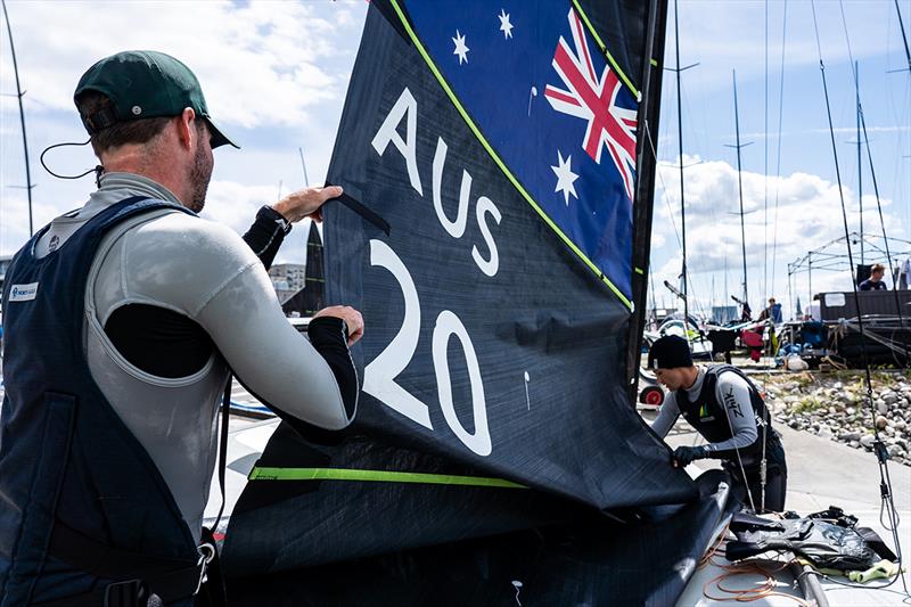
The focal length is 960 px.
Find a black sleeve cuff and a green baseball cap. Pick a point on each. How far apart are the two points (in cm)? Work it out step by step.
Black sleeve cuff: at (336, 357), depth ≈ 146.0 cm
Green baseball cap: at (145, 90), depth ≈ 141.5 cm
Difference in the image plane ≈ 48.3 cm
Depth difference = 146.0 - 141.5 = 4.5 cm
Total distance = √(difference in the image plane² + depth difference²) = √(48.3² + 4.5²) = 48.5 cm
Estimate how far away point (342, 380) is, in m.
1.44
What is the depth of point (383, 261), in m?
1.96
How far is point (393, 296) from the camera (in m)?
1.96
